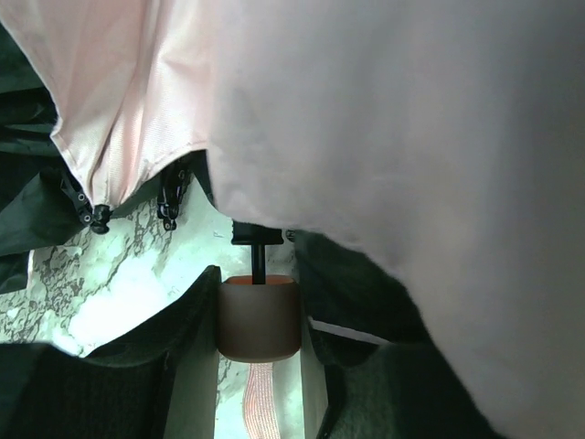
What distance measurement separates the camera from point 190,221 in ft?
0.62

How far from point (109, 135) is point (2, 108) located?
45 millimetres

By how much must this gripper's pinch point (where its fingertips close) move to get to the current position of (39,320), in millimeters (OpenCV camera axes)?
(-120, 32, 51)

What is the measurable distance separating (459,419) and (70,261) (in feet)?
0.68

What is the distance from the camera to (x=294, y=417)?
56 mm

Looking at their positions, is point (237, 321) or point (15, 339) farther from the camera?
point (15, 339)

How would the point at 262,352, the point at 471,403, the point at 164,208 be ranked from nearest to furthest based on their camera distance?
the point at 471,403, the point at 262,352, the point at 164,208

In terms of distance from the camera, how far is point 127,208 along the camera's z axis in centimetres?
19.0

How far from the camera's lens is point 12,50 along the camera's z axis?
12.2cm

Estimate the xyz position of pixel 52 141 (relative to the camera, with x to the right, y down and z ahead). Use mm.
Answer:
(-87, -28, 140)

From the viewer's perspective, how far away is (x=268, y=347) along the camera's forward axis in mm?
118

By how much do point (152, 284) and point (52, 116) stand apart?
0.289ft

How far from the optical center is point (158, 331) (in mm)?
83

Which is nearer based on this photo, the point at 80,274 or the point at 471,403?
the point at 471,403

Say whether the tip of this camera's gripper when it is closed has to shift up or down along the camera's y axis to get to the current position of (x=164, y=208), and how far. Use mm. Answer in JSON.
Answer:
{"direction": "up", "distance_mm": 25}

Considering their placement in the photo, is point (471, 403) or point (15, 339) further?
point (15, 339)

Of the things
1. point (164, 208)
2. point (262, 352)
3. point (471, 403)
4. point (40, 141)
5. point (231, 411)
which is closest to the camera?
point (471, 403)

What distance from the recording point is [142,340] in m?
0.08

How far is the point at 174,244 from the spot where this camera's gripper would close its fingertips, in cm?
6.3

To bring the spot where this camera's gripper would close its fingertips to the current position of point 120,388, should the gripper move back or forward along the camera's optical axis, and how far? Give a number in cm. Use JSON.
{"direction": "back", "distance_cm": 11.2}

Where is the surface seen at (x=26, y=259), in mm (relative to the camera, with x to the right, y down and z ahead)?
(-119, 18, 172)

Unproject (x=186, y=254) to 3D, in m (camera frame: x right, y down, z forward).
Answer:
(-0.052, 0.017, 0.191)

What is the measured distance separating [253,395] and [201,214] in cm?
8.9

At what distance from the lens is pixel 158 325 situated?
89 millimetres

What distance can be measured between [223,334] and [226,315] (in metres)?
0.01

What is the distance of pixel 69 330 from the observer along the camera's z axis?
7.83 inches

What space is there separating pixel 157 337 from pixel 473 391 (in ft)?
0.21
